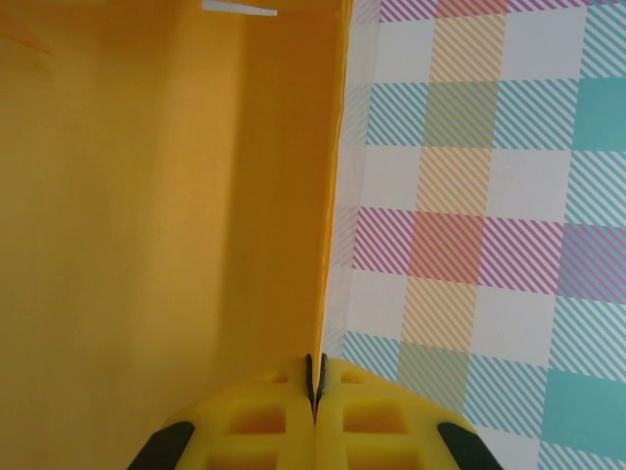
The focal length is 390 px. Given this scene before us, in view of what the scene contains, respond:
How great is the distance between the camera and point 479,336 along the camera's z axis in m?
0.487

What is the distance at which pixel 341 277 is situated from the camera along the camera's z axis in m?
0.493

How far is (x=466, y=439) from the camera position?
0.190 ft

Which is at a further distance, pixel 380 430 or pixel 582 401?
pixel 582 401

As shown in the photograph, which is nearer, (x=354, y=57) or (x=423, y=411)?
(x=423, y=411)

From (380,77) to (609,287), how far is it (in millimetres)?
389

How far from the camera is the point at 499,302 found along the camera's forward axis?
48.1 centimetres

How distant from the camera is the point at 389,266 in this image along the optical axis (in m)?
0.525

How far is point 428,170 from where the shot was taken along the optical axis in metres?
0.513

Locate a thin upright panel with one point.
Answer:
(196, 196)

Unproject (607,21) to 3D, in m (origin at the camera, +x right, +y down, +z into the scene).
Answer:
(0.355, -0.255, 0.453)

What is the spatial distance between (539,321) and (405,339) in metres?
0.163

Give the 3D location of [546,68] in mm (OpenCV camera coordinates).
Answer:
(295, -209, 472)

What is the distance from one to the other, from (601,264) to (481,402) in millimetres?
220

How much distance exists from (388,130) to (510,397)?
37.8 centimetres

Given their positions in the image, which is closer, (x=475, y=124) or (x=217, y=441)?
(x=217, y=441)

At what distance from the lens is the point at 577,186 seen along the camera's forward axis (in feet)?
1.499

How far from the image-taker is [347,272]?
1.703 ft
